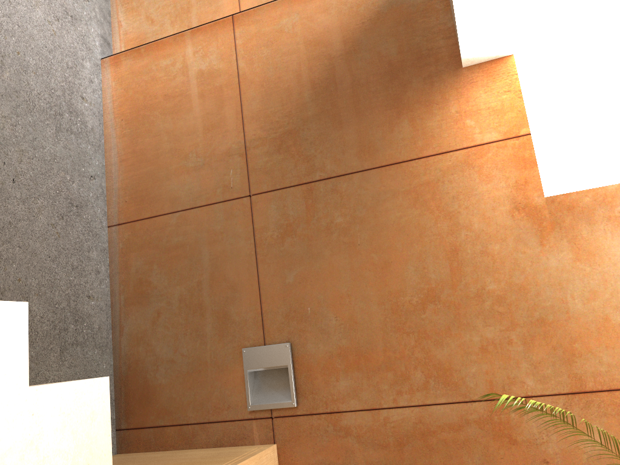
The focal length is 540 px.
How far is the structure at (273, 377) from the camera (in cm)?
230.7
